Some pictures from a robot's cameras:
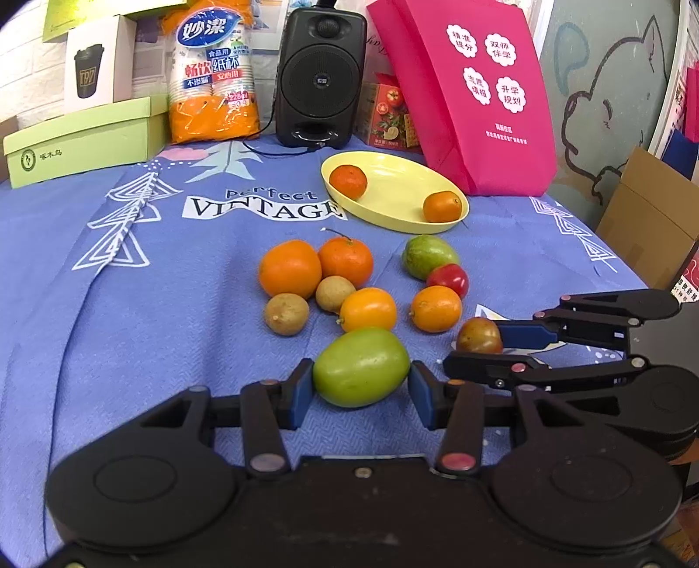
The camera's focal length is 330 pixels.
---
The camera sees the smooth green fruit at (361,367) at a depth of 5 inches.
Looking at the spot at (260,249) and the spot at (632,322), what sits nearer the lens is the spot at (632,322).
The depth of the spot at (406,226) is 12 inches.
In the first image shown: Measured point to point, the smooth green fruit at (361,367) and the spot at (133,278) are 7 inches apart.
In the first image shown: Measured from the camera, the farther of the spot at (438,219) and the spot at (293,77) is the spot at (293,77).
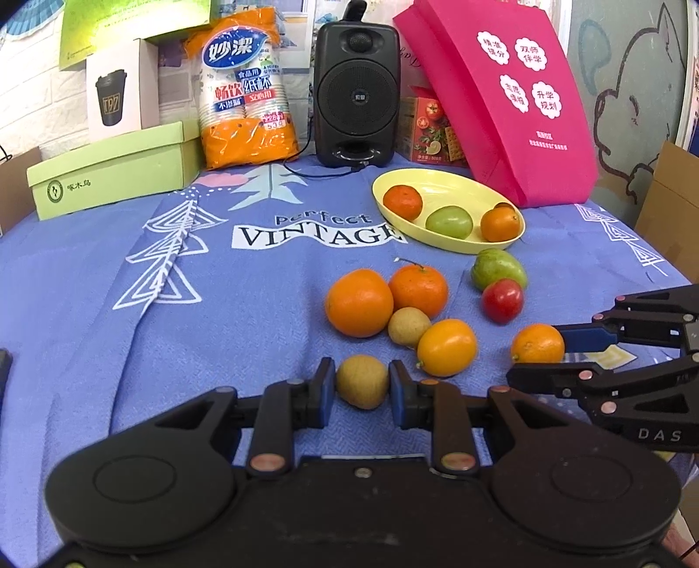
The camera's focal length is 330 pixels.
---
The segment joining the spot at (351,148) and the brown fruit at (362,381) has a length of 16 inches.
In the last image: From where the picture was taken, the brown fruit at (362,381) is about 6 inches away.
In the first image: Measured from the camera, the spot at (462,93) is 16 inches away.
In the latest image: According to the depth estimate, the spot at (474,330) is 8 inches from the camera.
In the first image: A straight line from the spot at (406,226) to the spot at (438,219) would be 2 inches long.
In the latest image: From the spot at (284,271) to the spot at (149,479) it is 8 inches.
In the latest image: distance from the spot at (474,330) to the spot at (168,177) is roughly 16 inches
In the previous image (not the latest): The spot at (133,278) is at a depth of 8 inches.
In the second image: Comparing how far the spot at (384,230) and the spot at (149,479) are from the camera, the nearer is the spot at (149,479).
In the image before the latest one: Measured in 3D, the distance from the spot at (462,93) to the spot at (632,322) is 16 inches.
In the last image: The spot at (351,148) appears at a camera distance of 18 inches.
